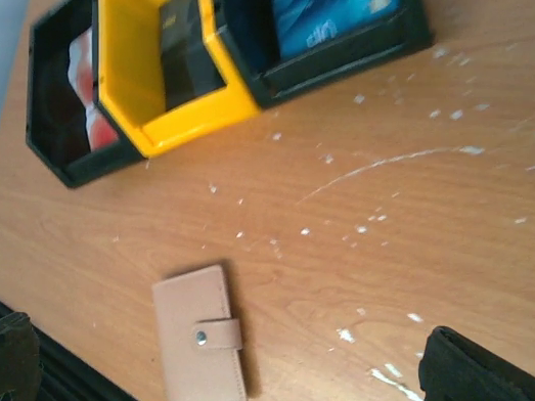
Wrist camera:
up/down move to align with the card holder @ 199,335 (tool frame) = Down 6.6 inches
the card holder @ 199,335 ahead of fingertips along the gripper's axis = 6.3 inches
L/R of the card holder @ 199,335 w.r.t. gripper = Left
